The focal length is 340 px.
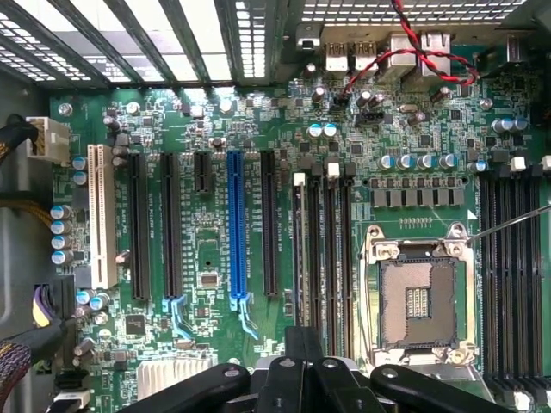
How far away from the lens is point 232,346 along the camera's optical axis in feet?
0.717

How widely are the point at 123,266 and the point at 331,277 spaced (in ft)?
0.434

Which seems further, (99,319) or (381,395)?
(99,319)

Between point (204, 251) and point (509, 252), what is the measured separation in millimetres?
200

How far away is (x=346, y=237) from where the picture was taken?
0.710 feet

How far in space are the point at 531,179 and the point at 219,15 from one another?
215 millimetres

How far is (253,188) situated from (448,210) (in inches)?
5.10

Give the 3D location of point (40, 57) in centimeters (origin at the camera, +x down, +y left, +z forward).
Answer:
(-7.7, 11.9, 16.9)

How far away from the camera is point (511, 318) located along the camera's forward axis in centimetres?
22.4

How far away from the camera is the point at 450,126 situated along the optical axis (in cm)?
22.3

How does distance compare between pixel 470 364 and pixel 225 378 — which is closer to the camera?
pixel 225 378

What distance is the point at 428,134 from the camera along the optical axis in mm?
222

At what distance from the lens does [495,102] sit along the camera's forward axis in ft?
0.734

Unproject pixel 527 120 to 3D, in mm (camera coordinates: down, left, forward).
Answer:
(-61, -169, 224)

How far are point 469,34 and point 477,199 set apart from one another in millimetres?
101

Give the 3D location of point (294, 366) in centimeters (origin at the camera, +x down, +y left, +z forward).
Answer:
(4.6, -0.6, 9.8)

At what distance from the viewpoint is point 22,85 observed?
0.648 feet

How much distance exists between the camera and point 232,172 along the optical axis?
0.679 feet

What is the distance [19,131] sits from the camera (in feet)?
0.514

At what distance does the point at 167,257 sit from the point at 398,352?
161 mm

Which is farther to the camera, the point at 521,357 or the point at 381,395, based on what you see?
the point at 521,357
